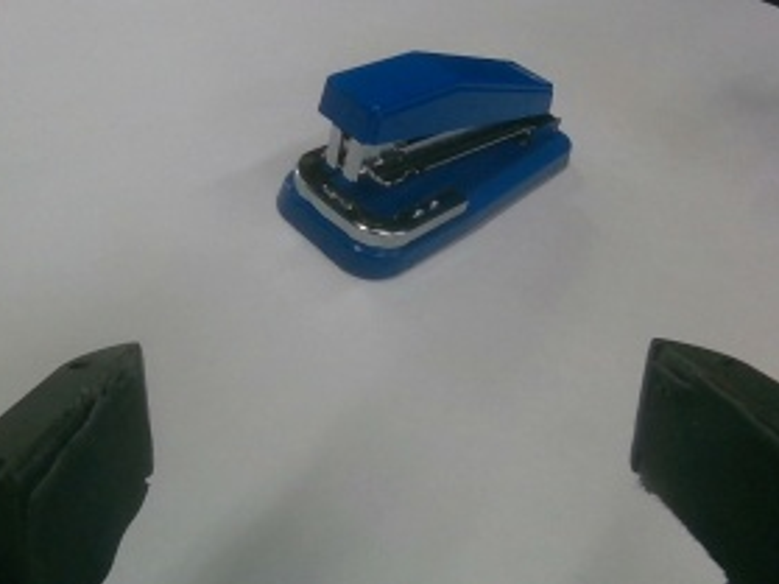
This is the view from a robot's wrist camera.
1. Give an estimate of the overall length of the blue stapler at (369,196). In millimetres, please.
109 millimeters
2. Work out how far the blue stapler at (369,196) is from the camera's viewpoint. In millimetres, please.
207 millimeters
